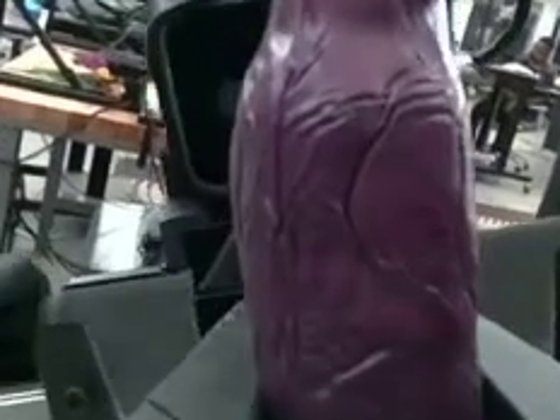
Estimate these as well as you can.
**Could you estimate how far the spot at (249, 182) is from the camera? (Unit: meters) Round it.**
0.08

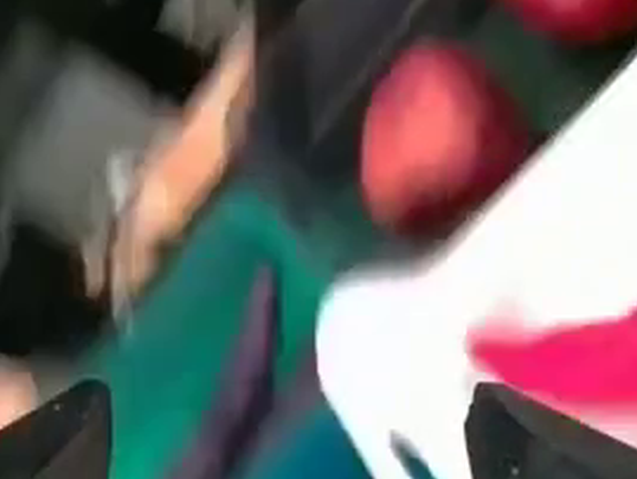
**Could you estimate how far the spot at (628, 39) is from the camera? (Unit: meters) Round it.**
0.28

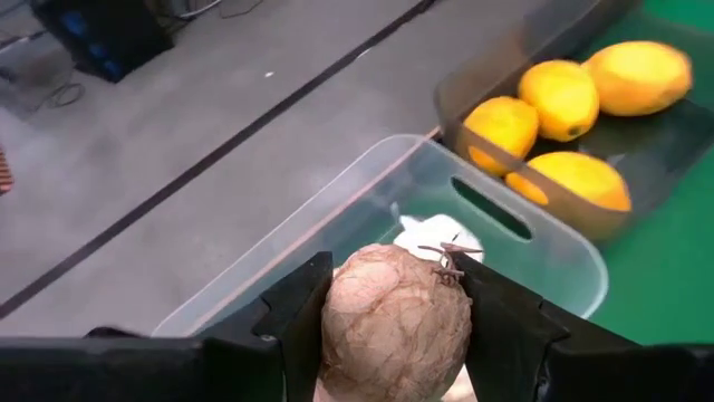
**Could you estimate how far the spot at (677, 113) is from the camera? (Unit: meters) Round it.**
0.26

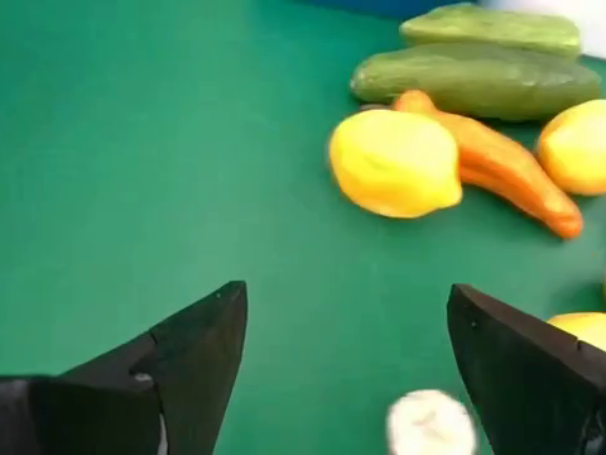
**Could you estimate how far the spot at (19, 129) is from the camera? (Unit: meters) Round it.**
0.21

